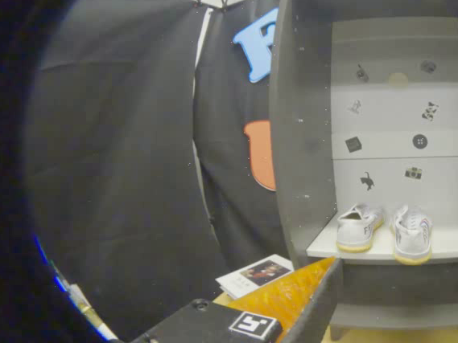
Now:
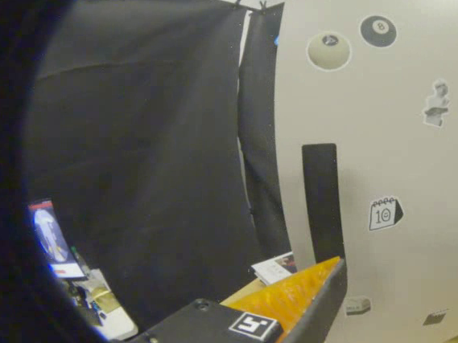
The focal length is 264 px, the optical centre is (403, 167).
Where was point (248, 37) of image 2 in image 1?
[206, 36]
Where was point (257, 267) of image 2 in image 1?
[222, 281]
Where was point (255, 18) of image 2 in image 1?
[215, 16]
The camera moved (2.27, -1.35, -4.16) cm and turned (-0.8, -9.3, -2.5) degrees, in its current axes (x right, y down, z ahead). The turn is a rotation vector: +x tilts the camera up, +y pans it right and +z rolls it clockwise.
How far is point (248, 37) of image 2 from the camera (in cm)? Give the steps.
Match in image 1: (206, 36)
Lens distortion: too large to triangulate
Depth ≈ 94.7 cm
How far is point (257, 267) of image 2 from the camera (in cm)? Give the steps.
Match in image 1: (222, 281)
Lens distortion: too large to triangulate
Depth ≈ 66.1 cm
